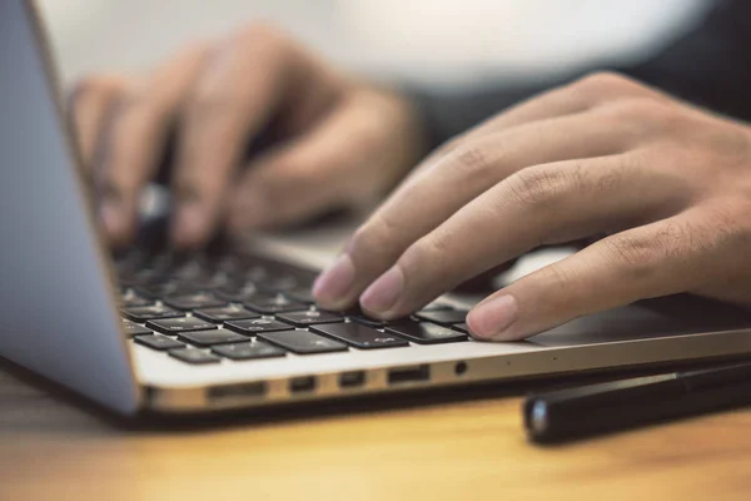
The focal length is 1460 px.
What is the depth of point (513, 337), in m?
0.454
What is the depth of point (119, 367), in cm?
38.9
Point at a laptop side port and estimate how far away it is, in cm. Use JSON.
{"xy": [237, 391], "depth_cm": 40.5}
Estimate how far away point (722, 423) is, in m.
0.420
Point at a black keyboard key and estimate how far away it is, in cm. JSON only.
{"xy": [359, 336], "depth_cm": 45.5}
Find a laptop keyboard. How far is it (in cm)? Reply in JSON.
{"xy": [254, 313], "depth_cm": 50.0}
